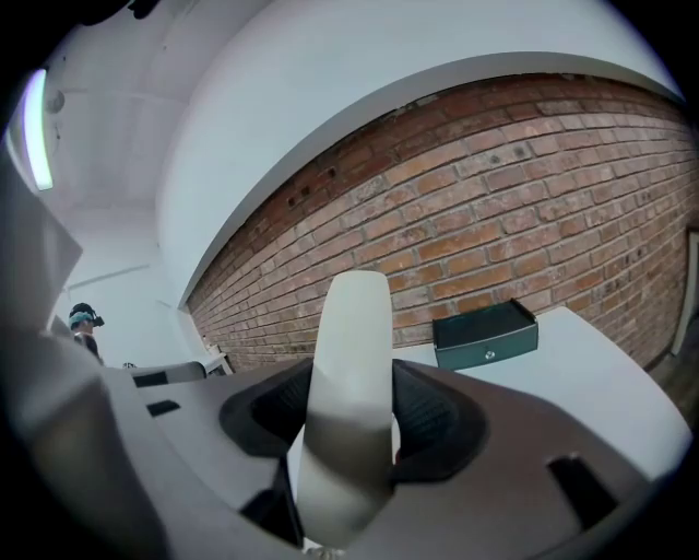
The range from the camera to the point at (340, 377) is 0.08 m.
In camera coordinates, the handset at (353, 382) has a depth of 0.08 m.
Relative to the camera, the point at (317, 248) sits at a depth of 0.58 m.
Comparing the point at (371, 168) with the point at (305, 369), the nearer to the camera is the point at (305, 369).
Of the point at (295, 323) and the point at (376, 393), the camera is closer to the point at (376, 393).
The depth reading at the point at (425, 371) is 0.07 m.
